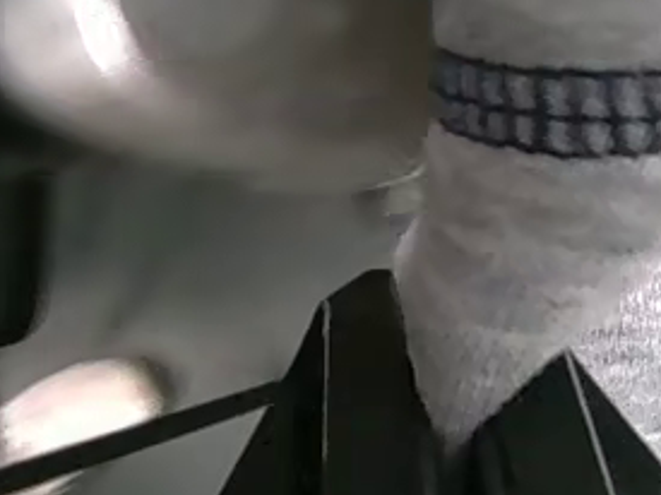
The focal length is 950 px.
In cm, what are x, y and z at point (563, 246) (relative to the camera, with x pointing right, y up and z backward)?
(1.6, 0.0, -6.4)

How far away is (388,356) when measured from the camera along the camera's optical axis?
70 mm

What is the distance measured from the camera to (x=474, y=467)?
0.229 ft

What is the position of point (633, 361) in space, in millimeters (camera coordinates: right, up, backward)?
(31, -12, -97)

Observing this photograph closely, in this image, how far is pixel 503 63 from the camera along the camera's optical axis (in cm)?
6.2

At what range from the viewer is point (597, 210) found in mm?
62

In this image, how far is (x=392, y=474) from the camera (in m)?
0.065

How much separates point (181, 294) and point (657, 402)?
746 millimetres

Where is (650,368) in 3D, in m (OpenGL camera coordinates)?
(0.033, -0.012, -0.097)

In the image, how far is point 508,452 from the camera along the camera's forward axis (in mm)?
68

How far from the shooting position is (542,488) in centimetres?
6.7

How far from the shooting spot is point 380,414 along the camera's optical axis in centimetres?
6.8

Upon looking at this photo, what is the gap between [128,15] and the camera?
27.3 cm
